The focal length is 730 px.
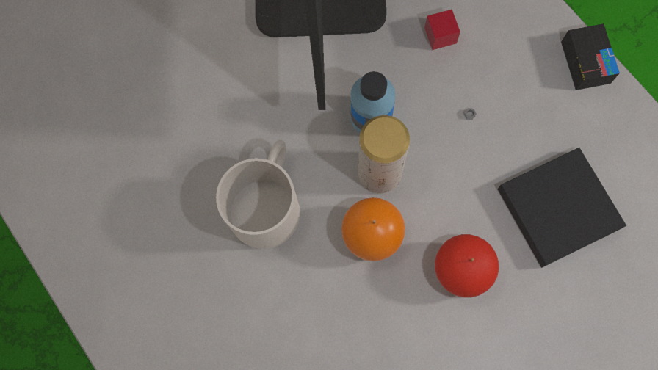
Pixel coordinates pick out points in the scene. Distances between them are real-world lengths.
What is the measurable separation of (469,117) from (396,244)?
0.644 ft

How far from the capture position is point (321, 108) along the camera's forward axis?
78.5 centimetres

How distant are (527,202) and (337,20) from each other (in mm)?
332

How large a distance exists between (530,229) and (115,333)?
0.498 m

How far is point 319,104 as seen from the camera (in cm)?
77.4

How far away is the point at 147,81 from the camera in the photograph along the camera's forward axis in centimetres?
93.0

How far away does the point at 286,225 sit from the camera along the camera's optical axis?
81.3cm

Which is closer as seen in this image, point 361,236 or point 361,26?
point 361,236

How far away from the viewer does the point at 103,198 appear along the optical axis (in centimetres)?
89.1

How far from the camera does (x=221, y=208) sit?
80.4cm

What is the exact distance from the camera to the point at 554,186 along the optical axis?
855mm

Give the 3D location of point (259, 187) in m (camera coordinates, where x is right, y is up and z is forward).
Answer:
(-0.084, -0.003, 0.884)

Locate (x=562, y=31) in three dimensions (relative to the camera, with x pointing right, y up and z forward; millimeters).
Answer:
(299, 197, 931)

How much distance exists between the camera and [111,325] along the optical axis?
2.789 ft

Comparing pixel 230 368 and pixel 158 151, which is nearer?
pixel 230 368

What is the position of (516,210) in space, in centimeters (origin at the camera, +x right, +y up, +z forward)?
(21.9, -3.0, 84.9)

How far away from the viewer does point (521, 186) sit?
2.809 ft

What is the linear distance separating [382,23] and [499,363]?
1.449ft

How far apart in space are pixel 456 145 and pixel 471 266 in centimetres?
17.3

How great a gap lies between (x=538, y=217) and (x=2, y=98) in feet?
2.243
